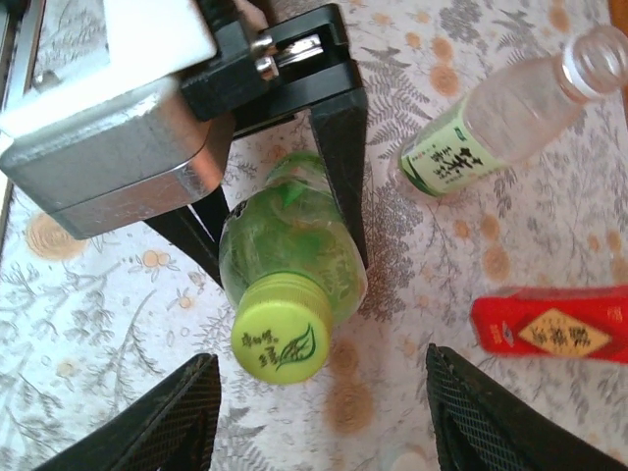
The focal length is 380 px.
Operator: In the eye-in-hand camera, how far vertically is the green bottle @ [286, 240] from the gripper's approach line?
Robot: up: 0.009 m
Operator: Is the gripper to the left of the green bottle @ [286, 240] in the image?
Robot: no
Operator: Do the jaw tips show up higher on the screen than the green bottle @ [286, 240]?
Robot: no
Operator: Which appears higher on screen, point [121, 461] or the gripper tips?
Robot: the gripper tips
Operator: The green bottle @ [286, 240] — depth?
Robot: 0.137 m
